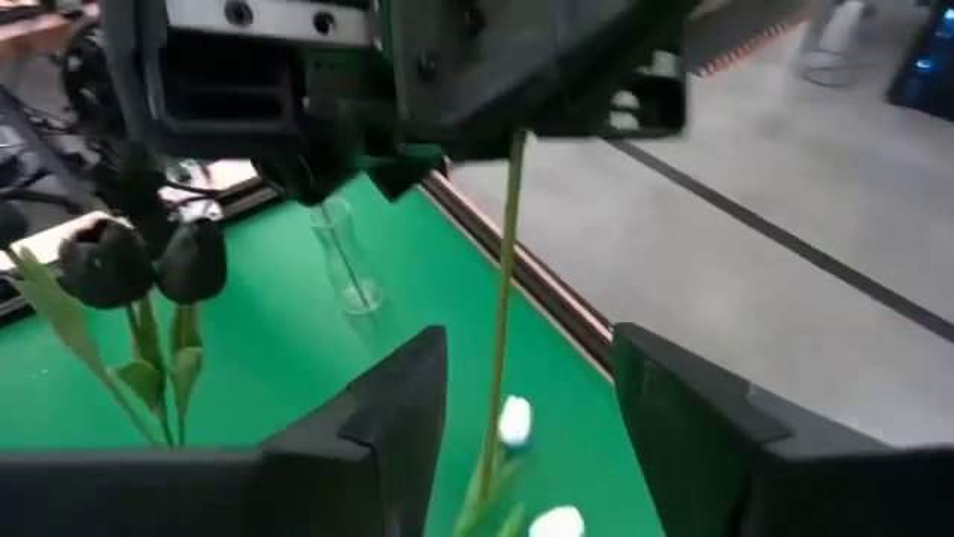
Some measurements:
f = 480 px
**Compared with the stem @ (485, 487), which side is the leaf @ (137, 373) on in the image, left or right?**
left

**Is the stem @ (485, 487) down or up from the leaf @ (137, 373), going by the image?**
down

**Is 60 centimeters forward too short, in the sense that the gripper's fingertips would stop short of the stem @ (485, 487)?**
No.

